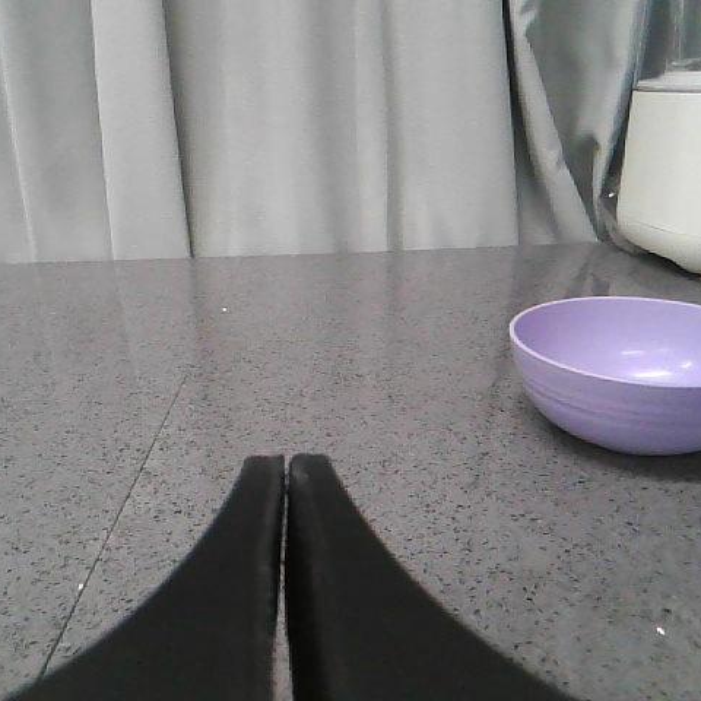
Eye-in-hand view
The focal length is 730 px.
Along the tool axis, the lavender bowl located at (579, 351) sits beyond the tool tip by 308 millimeters.
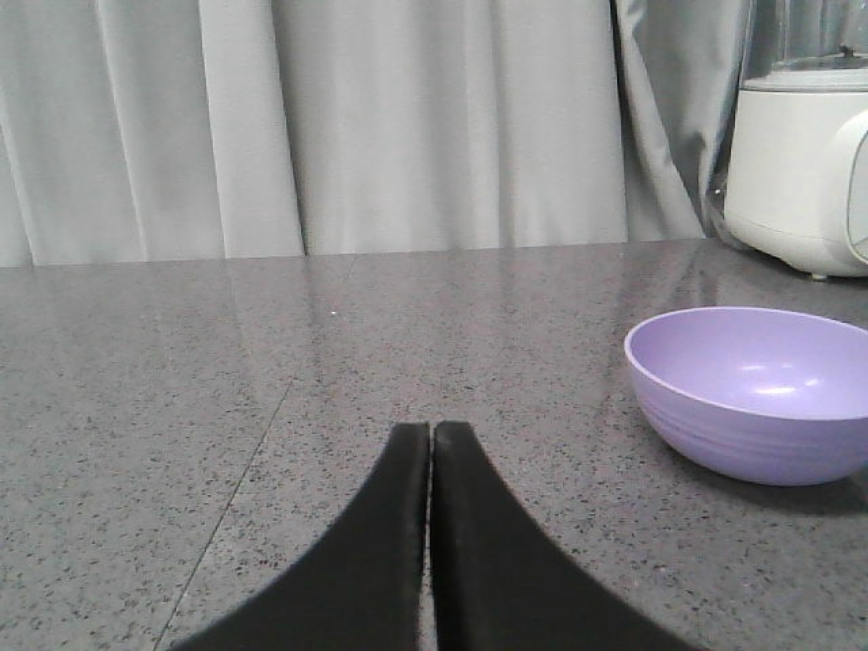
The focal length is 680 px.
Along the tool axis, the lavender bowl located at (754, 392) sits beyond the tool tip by 240 millimeters.
